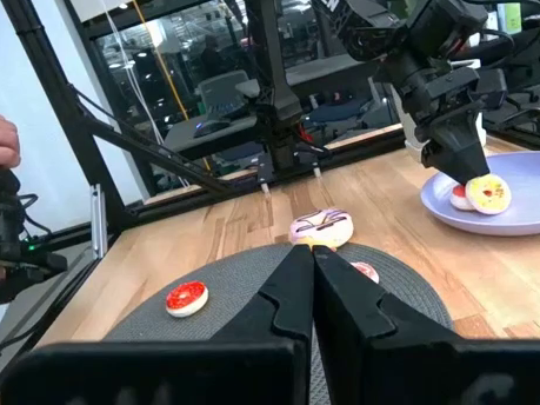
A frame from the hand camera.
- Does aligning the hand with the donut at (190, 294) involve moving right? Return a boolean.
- False
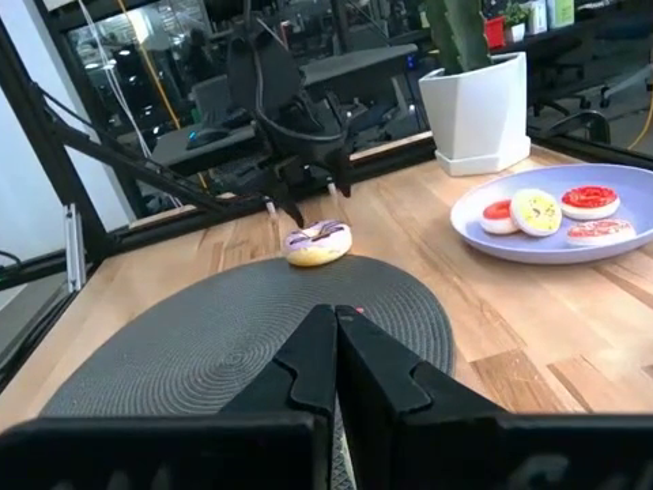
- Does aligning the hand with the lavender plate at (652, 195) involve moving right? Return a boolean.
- True
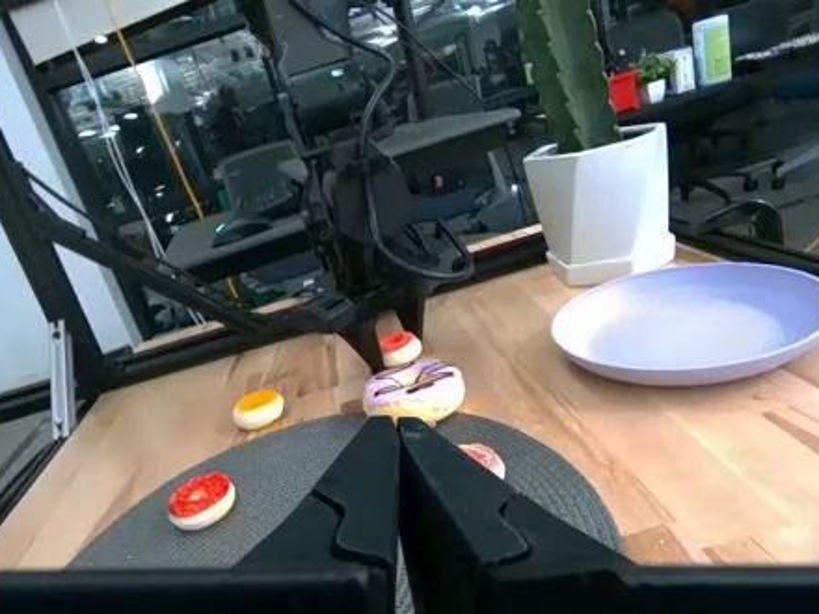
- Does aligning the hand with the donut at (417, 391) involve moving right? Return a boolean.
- True
